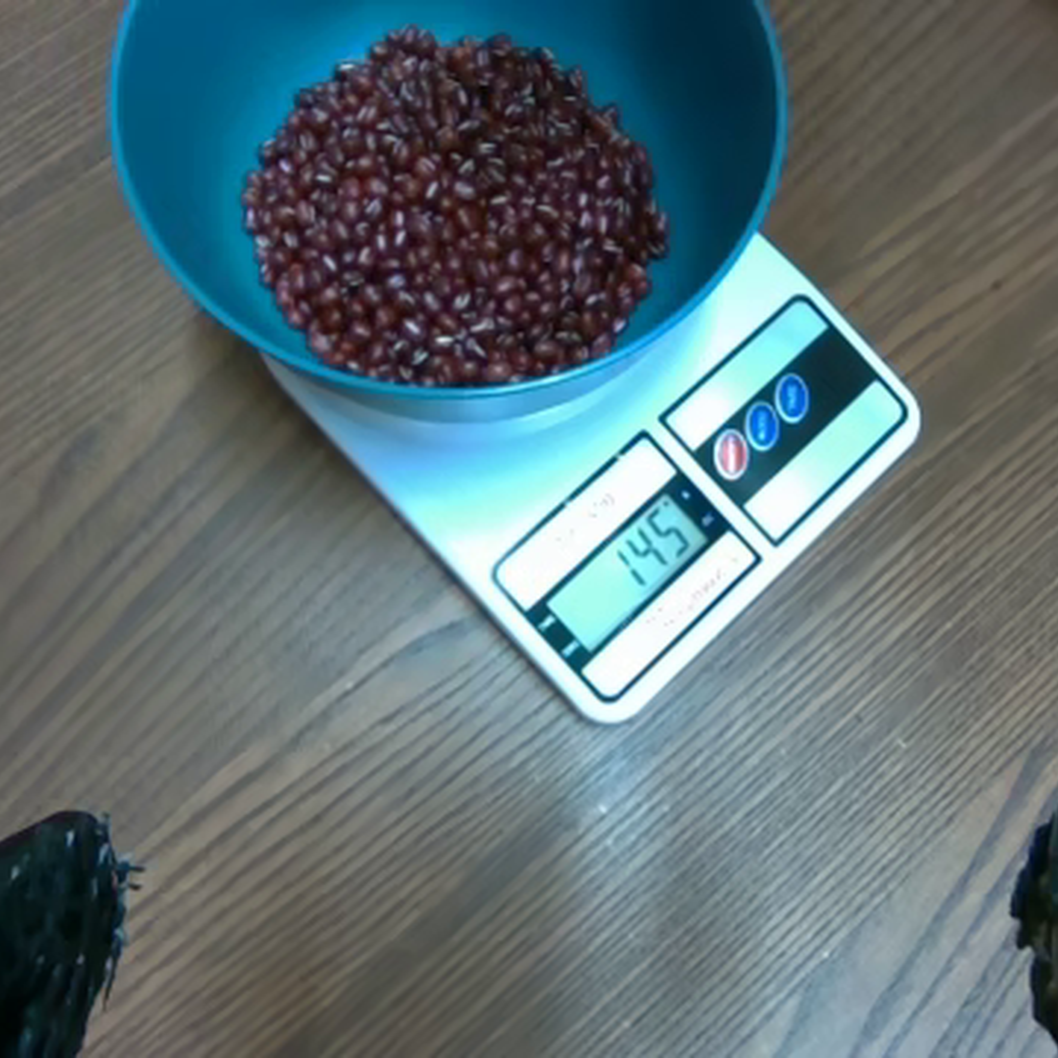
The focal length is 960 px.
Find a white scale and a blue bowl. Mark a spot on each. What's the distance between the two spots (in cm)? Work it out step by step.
White scale: at (618, 512), depth ~ 29.7 cm
Blue bowl: at (218, 57), depth ~ 26.5 cm
Offset in the image plane ~ 17.0 cm
Depth offset = 29.7 - 26.5 = 3.2 cm
Straight-line distance = sqrt(offset in the image plane**2 + depth offset**2) = sqrt(17.0**2 + 3.2**2) = 17.3 cm
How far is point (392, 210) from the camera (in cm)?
27.4
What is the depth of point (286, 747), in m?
0.292
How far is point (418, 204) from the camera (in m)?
0.275
